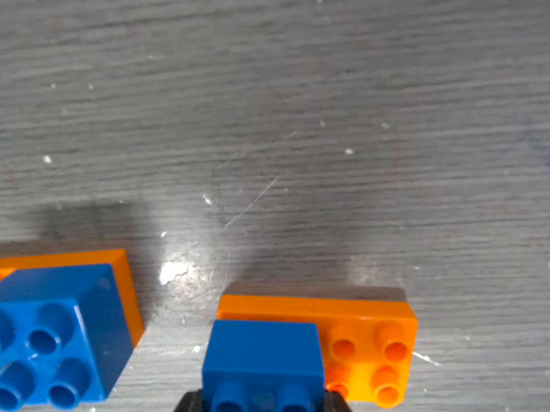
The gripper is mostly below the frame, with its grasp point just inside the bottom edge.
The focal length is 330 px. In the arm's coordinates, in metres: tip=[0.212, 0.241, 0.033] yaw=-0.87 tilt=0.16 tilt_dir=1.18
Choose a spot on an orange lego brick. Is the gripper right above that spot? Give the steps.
Orange lego brick: pixel (367, 331)
Going straight down, the gripper lands at: (275, 406)
Error right in the image ≈ 0.026 m
Error up in the image ≈ 0.016 m
Image right, in the arm's axes = (cos(yaw), sin(yaw)) = (cos(-0.87), sin(-0.87)) = (0.645, -0.764)
Image up, in the arm's axes = (-sin(yaw), cos(yaw)) = (0.764, 0.645)
Move = error right × image right + error up × image up = 0.026 × (0.645, -0.764) + 0.016 × (0.764, 0.645) = (0.029, -0.010) m
New position = tip + move = (0.212, 0.241) + (0.029, -0.010) = (0.241, 0.231) m
Length of the move = √(0.029² + (-0.010)²) = 0.031 m
Lined up (within 0.02 m)? 0.031 ≥ 0.02, so no
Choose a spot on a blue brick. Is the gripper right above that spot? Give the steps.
Blue brick: pixel (49, 337)
Going straight down, the gripper lands at: (275, 406)
Error right in the image ≈ -0.058 m
Error up in the image ≈ 0.023 m
Image right, in the arm's axes = (cos(yaw), sin(yaw)) = (cos(-0.87), sin(-0.87)) = (0.645, -0.764)
Image up, in the arm's axes = (-sin(yaw), cos(yaw)) = (0.764, 0.645)
Move = error right × image right + error up × image up = -0.058 × (0.645, -0.764) + 0.023 × (0.764, 0.645) = (-0.020, 0.059) m
New position = tip + move = (0.212, 0.241) + (-0.020, 0.059) = (0.192, 0.300) m
Length of the move = √((-0.020)² + 0.059²) = 0.062 m
Lined up (within 0.02 m)? 0.062 ≥ 0.02, so no
